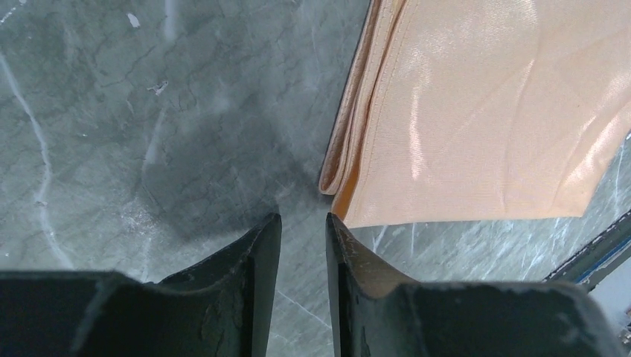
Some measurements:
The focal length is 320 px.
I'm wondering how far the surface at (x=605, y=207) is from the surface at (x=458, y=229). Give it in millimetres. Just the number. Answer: 221
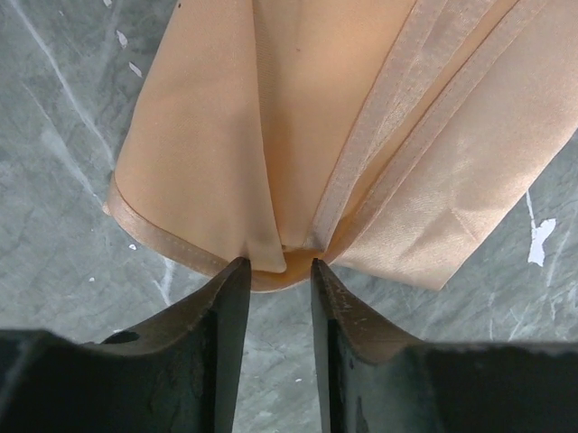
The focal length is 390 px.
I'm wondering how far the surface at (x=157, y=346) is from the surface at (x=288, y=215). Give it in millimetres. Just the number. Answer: 86
